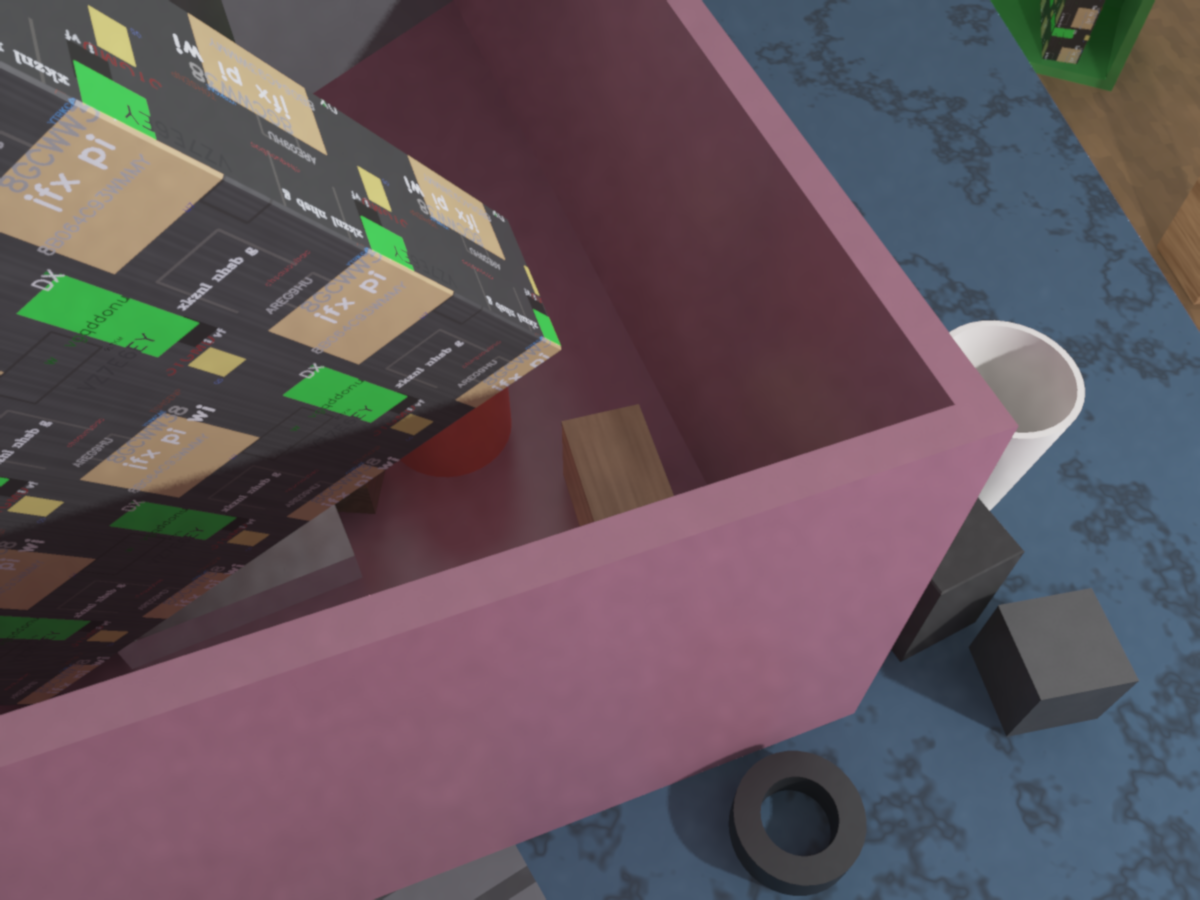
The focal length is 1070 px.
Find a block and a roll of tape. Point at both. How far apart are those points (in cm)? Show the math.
Block: at (1051, 662), depth ≈ 44.7 cm
Roll of tape: at (821, 789), depth ≈ 44.4 cm
Gap in the image plane ≈ 11.0 cm
Depth gap = 44.7 - 44.4 = 0.3 cm
Total distance = √(gap in the image plane² + depth gap²) = √(11.0² + 0.3²) = 11.0 cm
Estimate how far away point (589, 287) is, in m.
0.619
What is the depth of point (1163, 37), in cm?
191.8
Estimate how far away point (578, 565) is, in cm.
27.1
